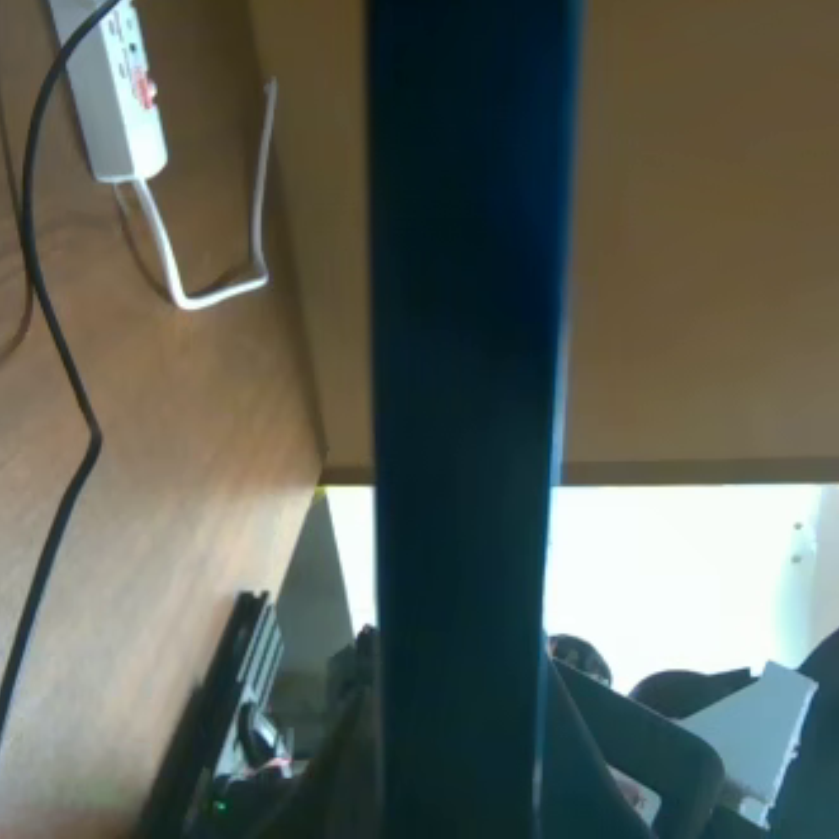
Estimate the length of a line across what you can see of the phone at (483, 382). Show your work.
Physical size ≈ 1.3 cm
Endpoints: (373, 382), (558, 382)
Size in pixels = 558 - 373 = 185 px
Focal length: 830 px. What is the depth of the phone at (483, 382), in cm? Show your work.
Depth = focal length · physical size / size in pixels = 830 · 1.3 / 185 = 5.8 cm
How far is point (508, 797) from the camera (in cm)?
6.8
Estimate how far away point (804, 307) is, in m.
0.856
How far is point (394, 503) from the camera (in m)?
0.062
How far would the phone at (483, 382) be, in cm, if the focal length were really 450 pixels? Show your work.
Depth = focal length · physical size / size in pixels = 450 · 1.3 / 185 = 3.2 cm
